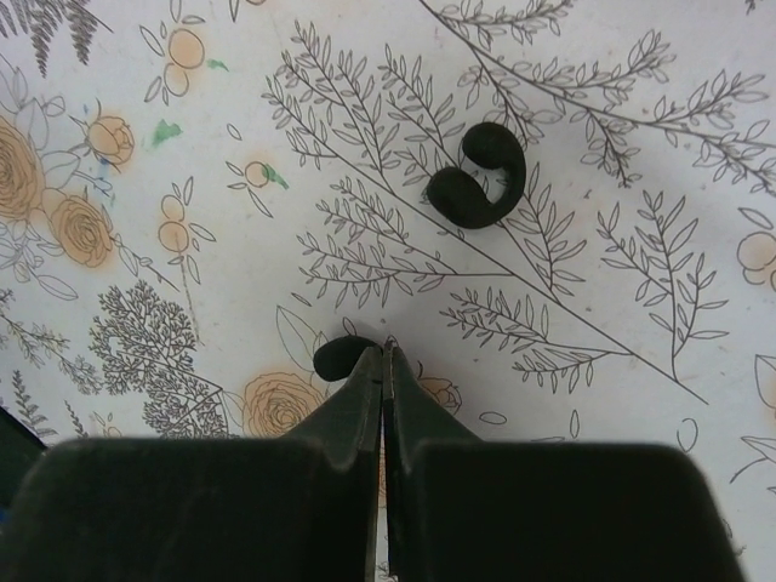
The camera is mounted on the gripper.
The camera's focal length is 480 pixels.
Moving forward 4 centimeters along where it's aimed, does the hand stay short of the small dark rounded earbud at <491, 146>?

no

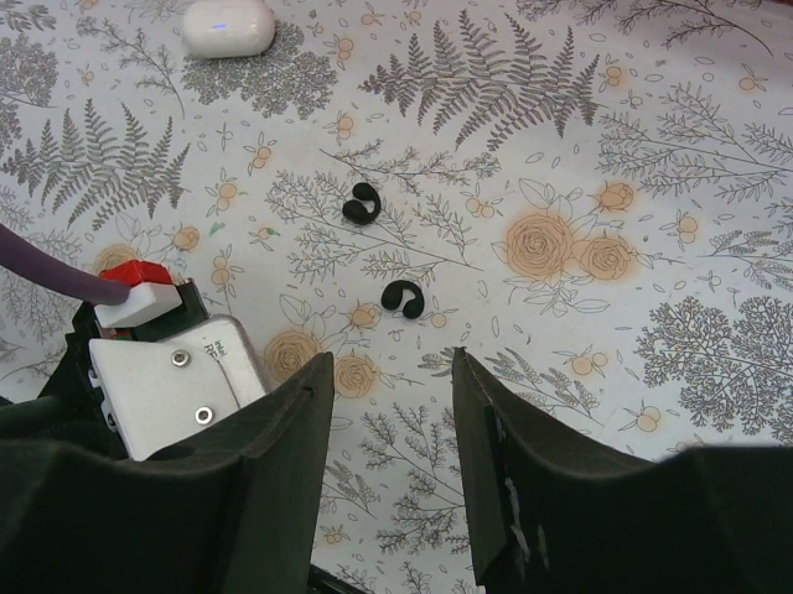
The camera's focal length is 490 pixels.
Moving forward 20 centimeters along where it's aimed, does the hand stay short of the white charging case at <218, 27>?

yes

